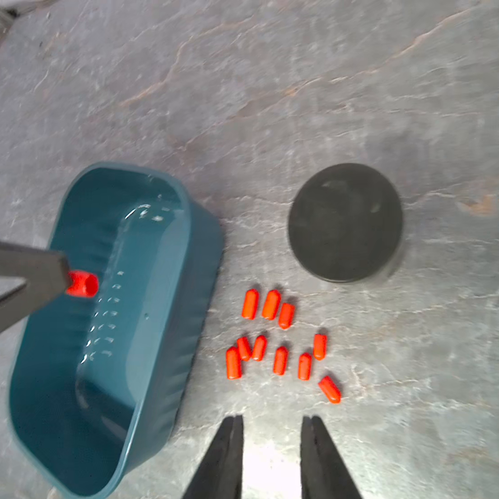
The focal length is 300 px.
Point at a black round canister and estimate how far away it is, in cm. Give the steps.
Position in the image: (345, 223)
Opposite edges: (345, 163), (345, 282)
Size in the image = 282 - 163 = 119 px
Physical size ≈ 6.8 cm
Distance from the camera = focal length * physical size / size in the image = 300 * 6.8 / 119 = 17.1 cm
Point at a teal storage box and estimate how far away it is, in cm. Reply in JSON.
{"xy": [114, 328], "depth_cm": 32.3}
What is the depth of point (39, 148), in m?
0.441
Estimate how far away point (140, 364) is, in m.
0.300
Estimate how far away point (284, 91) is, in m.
0.281
